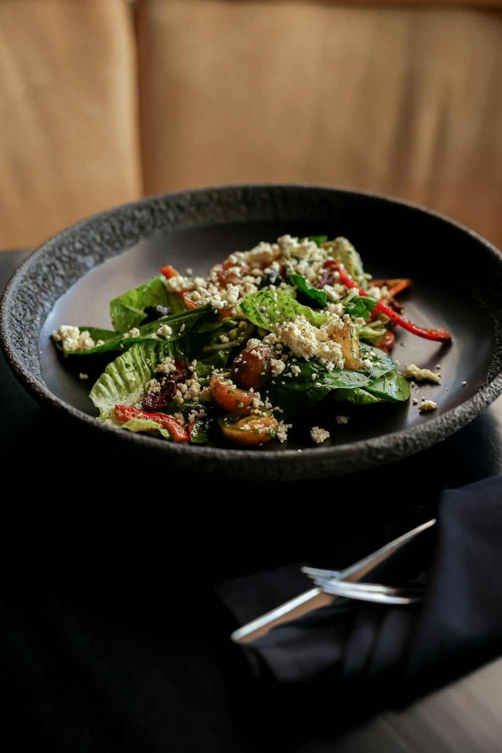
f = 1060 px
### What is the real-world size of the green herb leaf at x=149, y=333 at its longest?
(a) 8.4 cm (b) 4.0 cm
a

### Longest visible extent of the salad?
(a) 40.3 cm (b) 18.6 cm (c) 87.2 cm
b

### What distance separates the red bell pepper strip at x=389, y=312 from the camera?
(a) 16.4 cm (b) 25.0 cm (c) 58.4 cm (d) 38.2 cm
c

